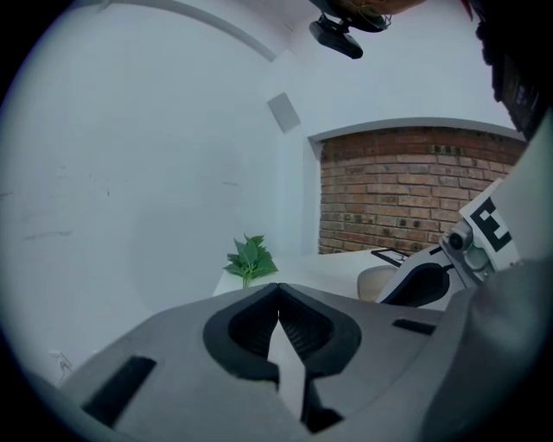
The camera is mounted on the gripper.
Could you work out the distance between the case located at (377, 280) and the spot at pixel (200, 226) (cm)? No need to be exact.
~61 centimetres

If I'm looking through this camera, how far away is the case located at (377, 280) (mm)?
~257 millimetres

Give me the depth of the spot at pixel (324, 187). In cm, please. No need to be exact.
~85 centimetres

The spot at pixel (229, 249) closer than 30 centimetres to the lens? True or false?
false

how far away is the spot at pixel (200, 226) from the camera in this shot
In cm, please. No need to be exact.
~48 centimetres

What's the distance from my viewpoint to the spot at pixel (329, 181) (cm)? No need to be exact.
~82 centimetres

